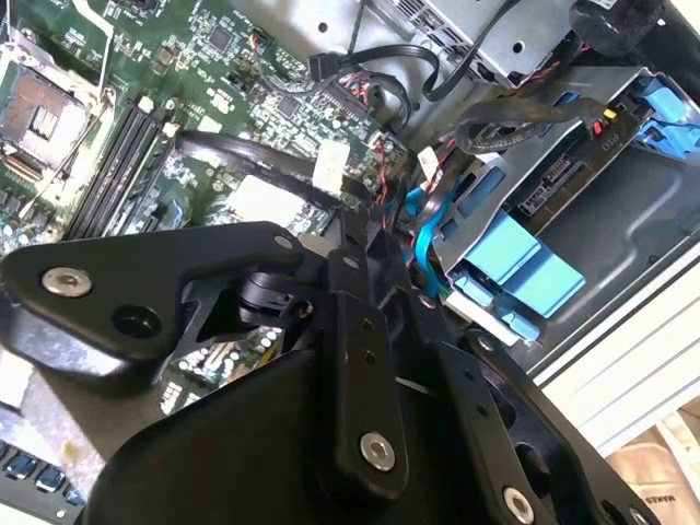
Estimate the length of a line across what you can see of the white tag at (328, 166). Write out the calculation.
Real size ~ 1.3 cm
Endpoints: (315, 164), (343, 170)
Apparent size = sqrt((343 - 315)**2 + (170 - 164)**2) = 29 px
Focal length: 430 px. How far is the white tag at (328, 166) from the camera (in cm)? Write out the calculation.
Depth = focal length * real size / apparent size = 430 * 1.3 / 29 = 19.3 cm
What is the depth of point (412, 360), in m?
0.103
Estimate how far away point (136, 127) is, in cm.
29.3
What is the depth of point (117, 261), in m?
0.077
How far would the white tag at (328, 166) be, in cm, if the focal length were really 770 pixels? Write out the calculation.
Depth = focal length * real size / apparent size = 770 * 1.3 / 29 = 34.5 cm
